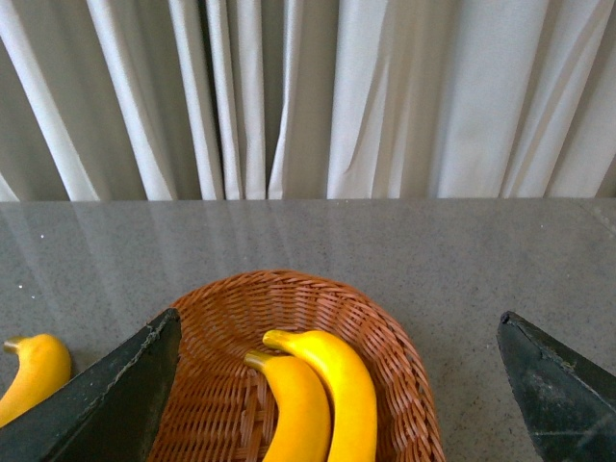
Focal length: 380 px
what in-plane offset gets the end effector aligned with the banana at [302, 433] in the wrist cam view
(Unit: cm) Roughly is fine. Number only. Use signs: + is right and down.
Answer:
[-1, 17]
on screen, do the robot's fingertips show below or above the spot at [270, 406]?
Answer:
above
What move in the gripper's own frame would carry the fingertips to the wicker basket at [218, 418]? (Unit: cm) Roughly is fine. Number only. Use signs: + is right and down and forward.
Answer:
[-8, 22, 12]
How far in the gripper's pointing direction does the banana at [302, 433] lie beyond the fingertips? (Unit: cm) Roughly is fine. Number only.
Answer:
8
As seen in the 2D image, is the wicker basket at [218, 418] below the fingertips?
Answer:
yes
